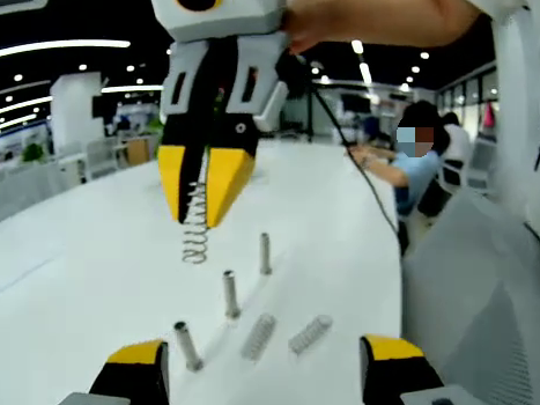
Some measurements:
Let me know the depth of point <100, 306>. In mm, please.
239 mm.

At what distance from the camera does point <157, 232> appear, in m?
0.440 m.

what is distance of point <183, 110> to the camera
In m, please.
0.145 m.

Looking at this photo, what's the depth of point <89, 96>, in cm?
382.5 cm.

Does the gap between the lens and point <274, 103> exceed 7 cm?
Yes.

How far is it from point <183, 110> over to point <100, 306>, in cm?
26.8 cm.

